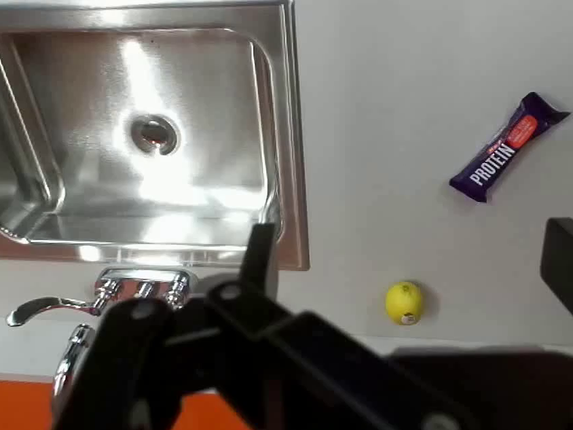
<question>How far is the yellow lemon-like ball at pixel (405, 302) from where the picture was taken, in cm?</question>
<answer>About 67.0 cm</answer>
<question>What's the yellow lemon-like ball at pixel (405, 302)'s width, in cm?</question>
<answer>About 5.5 cm</answer>
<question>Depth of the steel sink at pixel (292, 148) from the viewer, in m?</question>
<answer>About 0.597 m</answer>
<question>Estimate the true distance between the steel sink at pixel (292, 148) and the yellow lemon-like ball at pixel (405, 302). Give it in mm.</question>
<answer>About 263 mm</answer>
